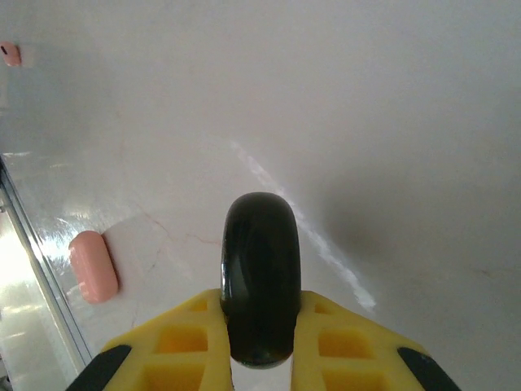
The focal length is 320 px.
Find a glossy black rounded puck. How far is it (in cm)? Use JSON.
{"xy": [260, 261], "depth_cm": 7.6}
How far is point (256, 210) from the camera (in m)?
0.083
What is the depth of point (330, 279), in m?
0.131
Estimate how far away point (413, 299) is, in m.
0.111
